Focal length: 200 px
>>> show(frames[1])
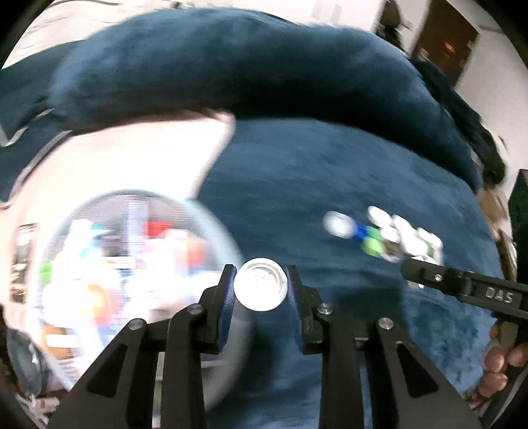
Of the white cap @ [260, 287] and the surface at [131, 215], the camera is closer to the white cap @ [260, 287].
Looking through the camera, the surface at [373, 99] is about 41.4 cm away.
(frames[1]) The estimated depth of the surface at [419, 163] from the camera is 50.1 cm.
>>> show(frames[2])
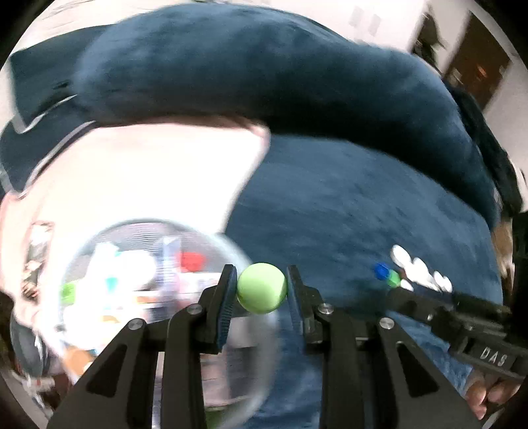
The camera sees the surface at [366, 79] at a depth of 31.1 cm.
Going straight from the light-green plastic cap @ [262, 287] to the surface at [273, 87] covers 38.2 cm.
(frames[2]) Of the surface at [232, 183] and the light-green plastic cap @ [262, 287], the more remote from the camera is the surface at [232, 183].
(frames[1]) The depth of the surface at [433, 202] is 40.4 cm.
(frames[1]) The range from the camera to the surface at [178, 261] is 16.8 cm.
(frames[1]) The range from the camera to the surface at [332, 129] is 49.9 cm.
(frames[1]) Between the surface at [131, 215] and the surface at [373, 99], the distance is 58.7 cm.
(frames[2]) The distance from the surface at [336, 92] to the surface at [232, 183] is 28.5 cm.
